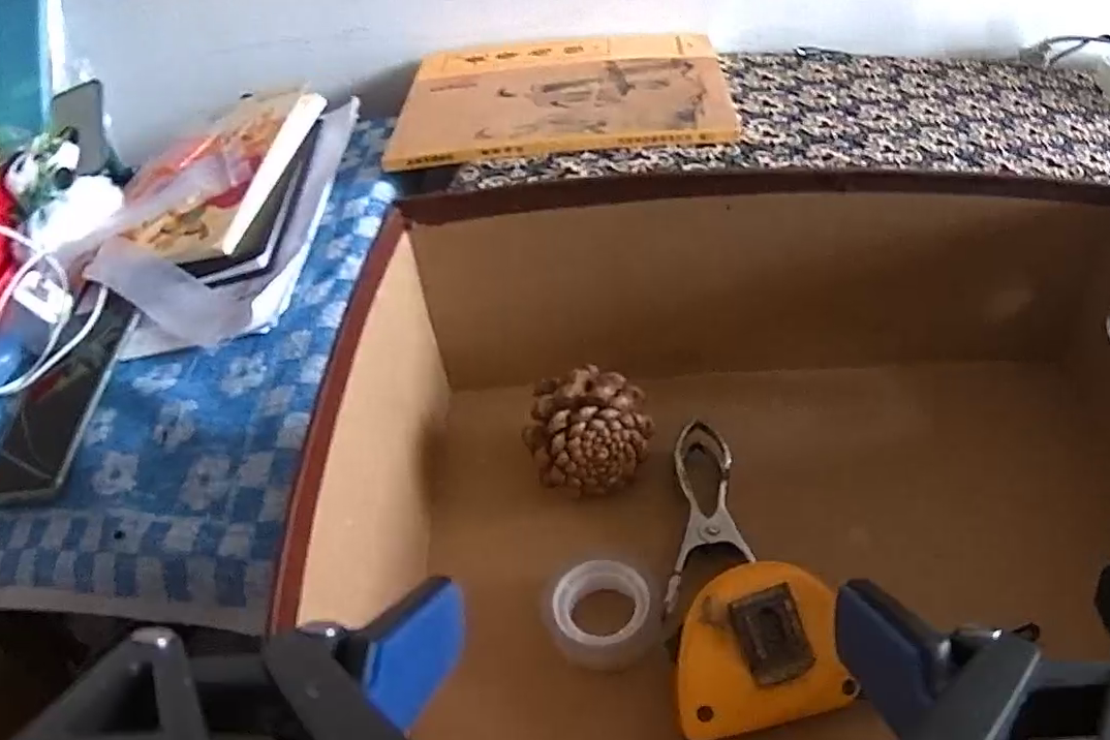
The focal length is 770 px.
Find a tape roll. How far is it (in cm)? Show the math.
Pixel: (592, 652)
Edges: (549, 629), (651, 602)
Size in the image = √((651 − 549)² + (629 − 602)²) = 106 px
Physical size ≈ 3.8 cm
Distance from the camera = focal length × physical size ÷ size in the image = 770 × 3.8 ÷ 106 = 27.6 cm
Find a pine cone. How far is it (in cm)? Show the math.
Pixel: (586, 437)
Edges: (531, 413), (647, 449)
Size in the image = √((647 − 531)² + (449 − 413)²) = 121 px
Physical size ≈ 4.8 cm
Distance from the camera = focal length × physical size ÷ size in the image = 770 × 4.8 ÷ 121 = 30.5 cm
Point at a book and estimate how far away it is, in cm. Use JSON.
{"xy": [494, 101], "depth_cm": 54.8}
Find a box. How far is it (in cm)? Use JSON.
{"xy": [965, 391], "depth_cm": 35.6}
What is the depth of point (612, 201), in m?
0.29
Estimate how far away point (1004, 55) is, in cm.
64.0
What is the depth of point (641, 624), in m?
0.27
